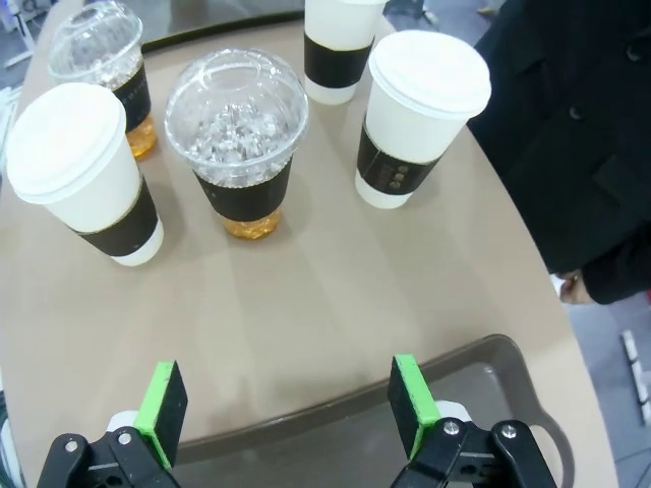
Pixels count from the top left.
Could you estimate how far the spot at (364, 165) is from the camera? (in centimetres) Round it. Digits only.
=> 32
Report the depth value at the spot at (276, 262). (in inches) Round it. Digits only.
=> 13
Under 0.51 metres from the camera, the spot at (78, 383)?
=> Yep.
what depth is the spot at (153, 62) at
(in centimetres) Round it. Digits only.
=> 42
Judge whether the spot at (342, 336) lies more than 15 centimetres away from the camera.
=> Yep.
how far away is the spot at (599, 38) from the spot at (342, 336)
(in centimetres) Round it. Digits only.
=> 41
